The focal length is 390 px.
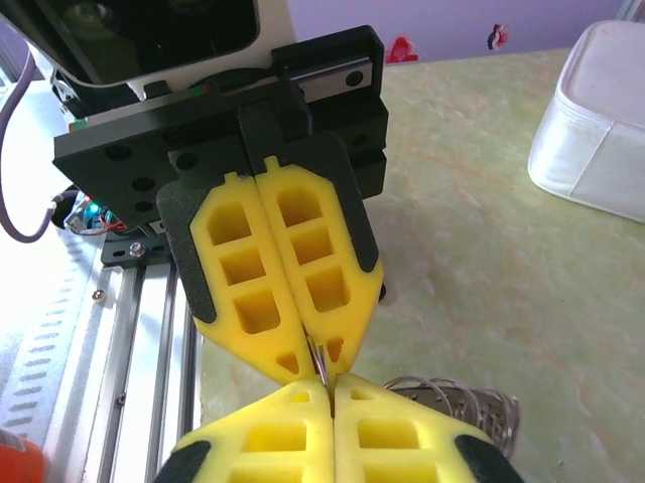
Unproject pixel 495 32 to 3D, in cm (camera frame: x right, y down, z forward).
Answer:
(29.5, -36.4, 67.5)

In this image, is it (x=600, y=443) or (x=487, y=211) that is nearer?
(x=600, y=443)

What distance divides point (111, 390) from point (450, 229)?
0.315 meters

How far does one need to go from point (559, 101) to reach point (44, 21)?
0.403 meters

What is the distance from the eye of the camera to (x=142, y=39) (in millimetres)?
84

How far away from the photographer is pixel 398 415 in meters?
0.071

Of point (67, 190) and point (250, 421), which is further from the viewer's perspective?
point (67, 190)

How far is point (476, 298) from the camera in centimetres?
32.5

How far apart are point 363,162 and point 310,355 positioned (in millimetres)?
83

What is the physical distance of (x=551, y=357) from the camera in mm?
290

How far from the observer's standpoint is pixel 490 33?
0.675m

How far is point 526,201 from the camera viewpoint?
39.7 cm

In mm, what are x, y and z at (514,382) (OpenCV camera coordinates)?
(135, 101, 278)

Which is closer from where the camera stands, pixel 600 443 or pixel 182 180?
pixel 182 180

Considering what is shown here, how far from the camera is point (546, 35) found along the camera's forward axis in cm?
69.2

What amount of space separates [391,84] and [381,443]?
0.560m

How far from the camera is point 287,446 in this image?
0.073 meters
